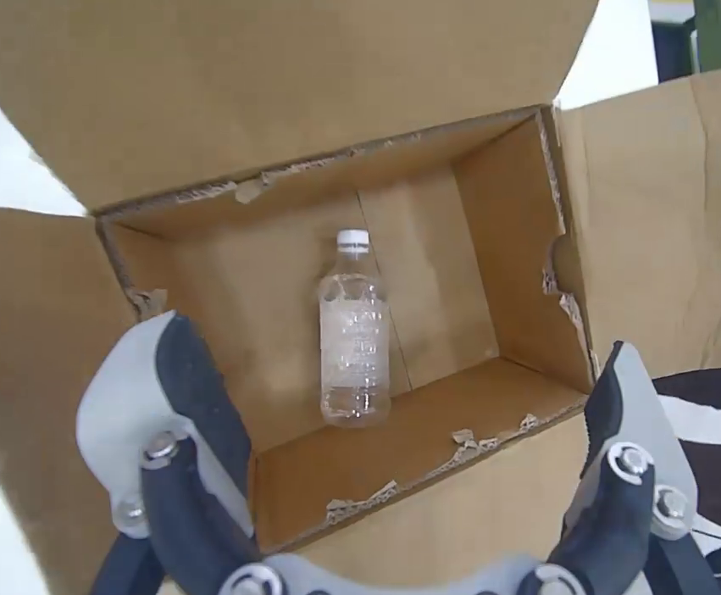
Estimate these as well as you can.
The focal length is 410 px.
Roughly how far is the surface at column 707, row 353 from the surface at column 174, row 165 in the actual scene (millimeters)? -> 391 millimeters
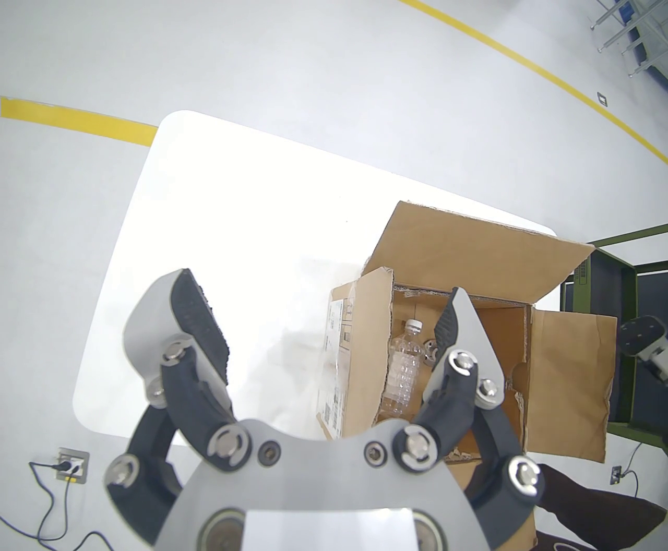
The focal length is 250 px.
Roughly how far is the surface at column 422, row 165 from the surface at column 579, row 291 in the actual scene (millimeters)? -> 908 millimeters
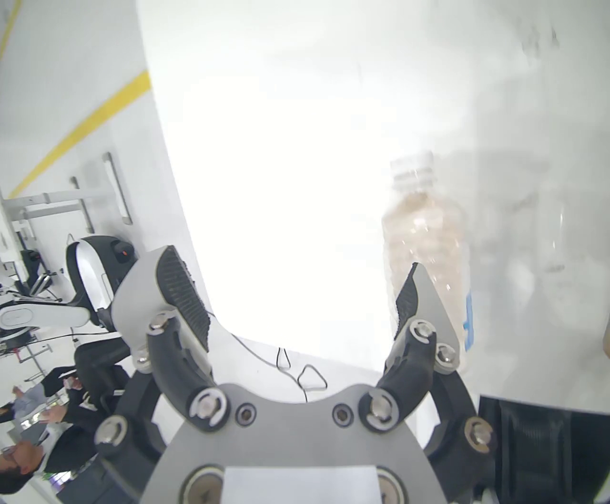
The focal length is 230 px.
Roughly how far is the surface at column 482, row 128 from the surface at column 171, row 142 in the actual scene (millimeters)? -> 365 millimeters
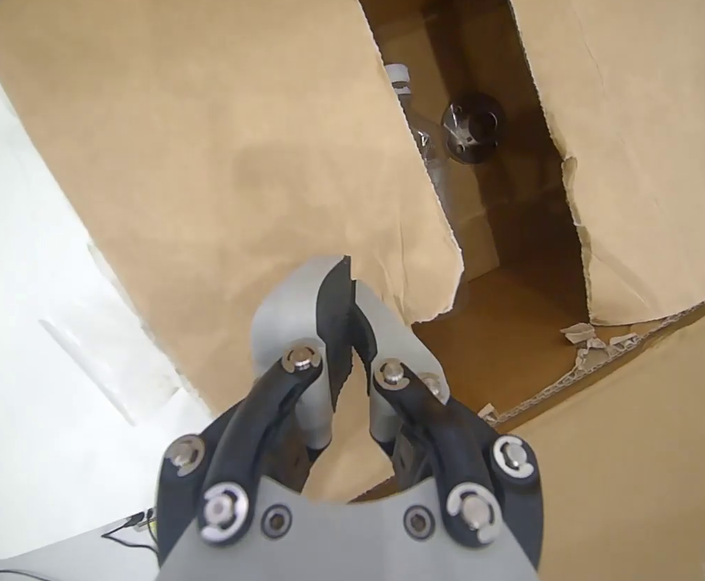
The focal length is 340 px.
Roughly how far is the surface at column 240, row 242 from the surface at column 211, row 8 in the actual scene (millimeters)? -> 77 millimeters
